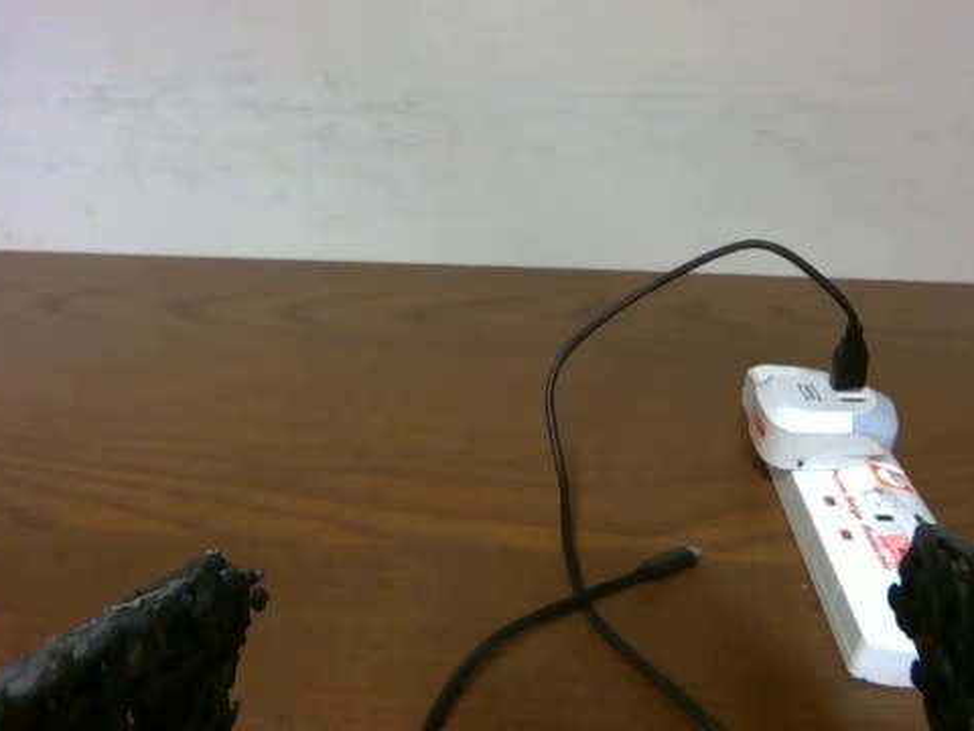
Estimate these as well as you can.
Along the gripper's forward direction, how far do the fingertips have left to the black plug at (851, 352)? Measure in cm. Roughly is fine.
=> Roughly 24cm.
Left or right of the gripper: the black plug at (851, 352)?
=> Right.
